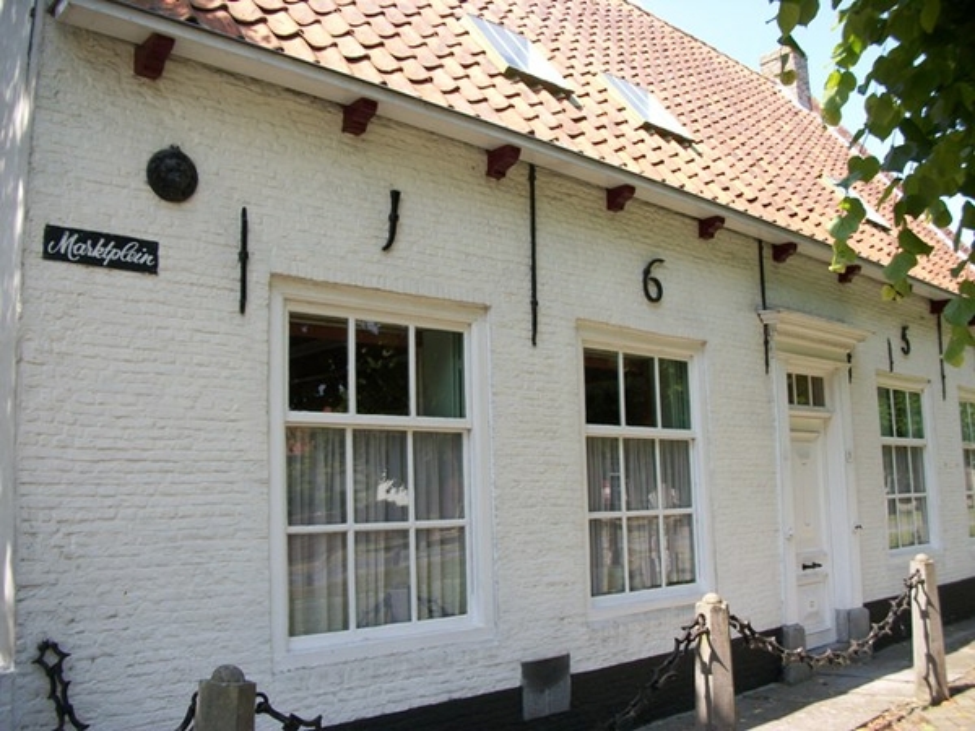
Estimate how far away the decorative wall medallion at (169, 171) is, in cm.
435.5
